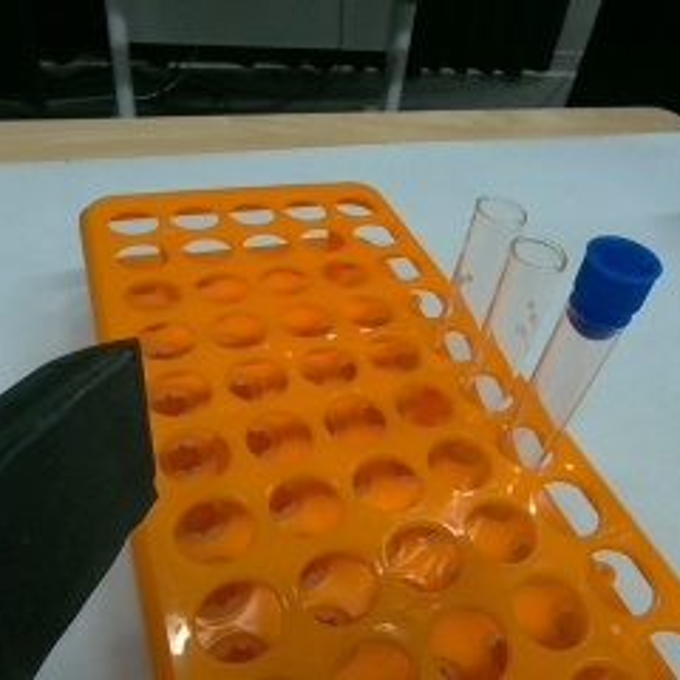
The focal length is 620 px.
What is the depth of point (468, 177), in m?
0.416
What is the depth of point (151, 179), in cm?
34.2
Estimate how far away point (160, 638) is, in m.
0.125
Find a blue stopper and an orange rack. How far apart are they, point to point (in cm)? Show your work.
Blue stopper: at (621, 264), depth ≈ 13.2 cm
Orange rack: at (358, 548), depth ≈ 14.8 cm
Difference in the image plane ≈ 8.8 cm
Depth difference = 14.8 − 13.2 = 1.6 cm
Straight-line distance = √(difference in the image plane² + depth difference²) = √(8.8² + 1.6²) = 8.9 cm
